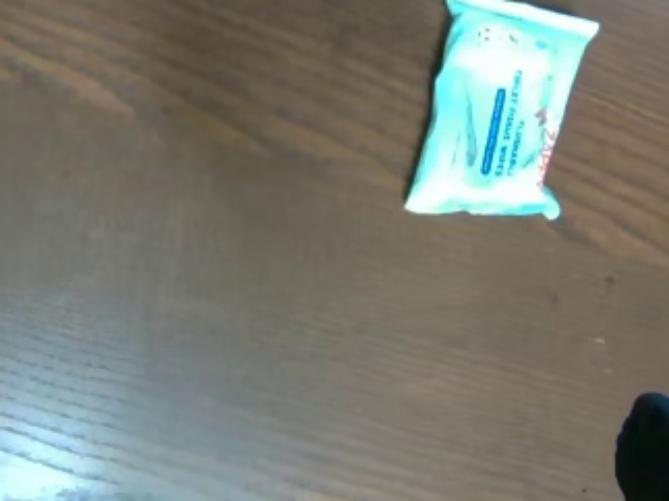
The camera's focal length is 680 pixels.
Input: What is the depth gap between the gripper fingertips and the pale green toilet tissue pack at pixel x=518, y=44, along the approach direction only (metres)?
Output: 0.294m.
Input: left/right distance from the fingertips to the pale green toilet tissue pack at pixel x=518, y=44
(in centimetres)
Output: 12.2cm to the right.
